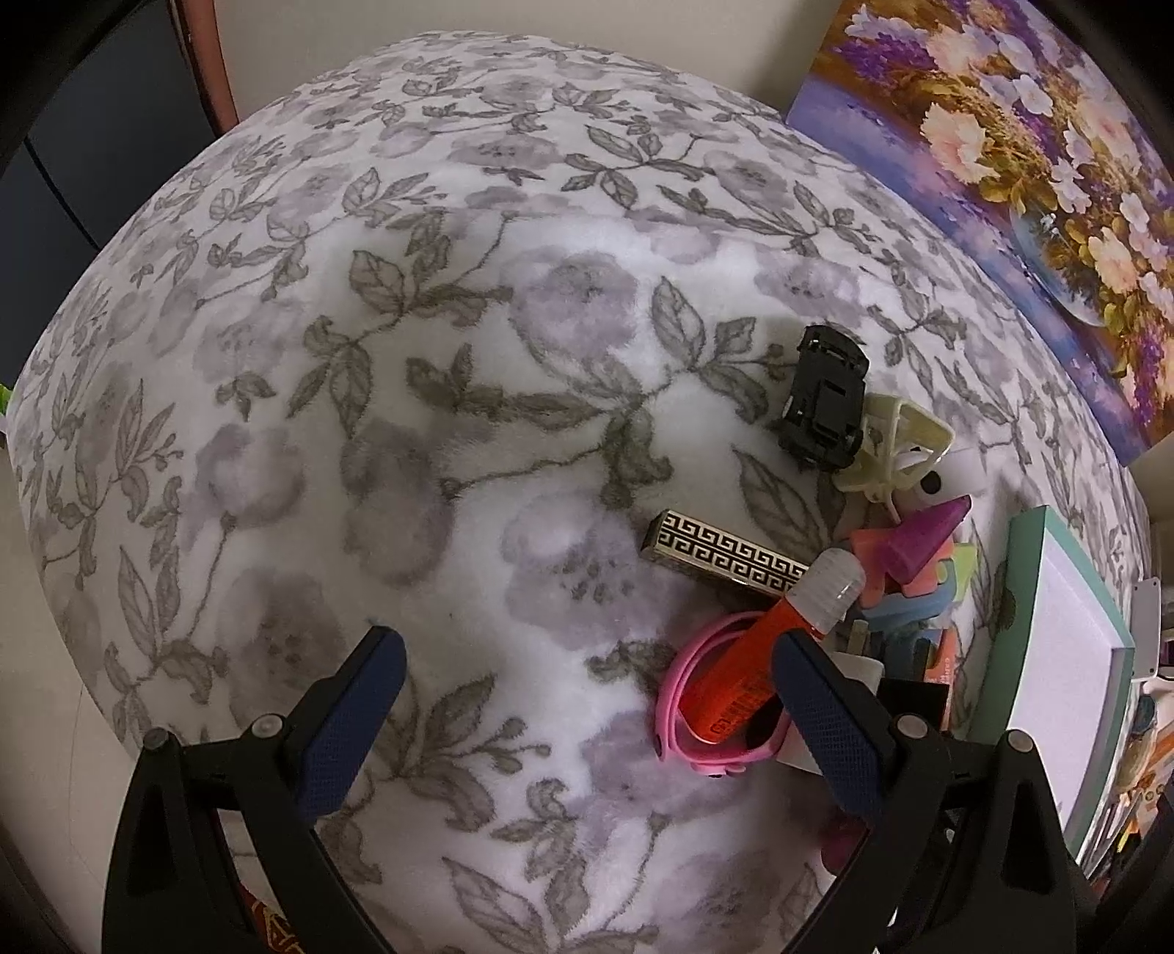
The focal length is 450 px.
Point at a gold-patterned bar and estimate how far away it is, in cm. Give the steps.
Location: (679, 541)
Edges: (715, 580), (733, 533)
Size in pixels = √((733 - 715)² + (580 - 533)²) = 50 px
Actual size ≈ 1.7 cm
Distance from the camera = focal length · actual size / size in pixels = 450 · 1.7 / 50 = 15.3 cm
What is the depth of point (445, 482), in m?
0.159
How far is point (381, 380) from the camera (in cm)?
16.7
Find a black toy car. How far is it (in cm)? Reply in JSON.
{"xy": [817, 428], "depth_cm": 15.5}
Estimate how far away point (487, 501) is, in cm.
15.9
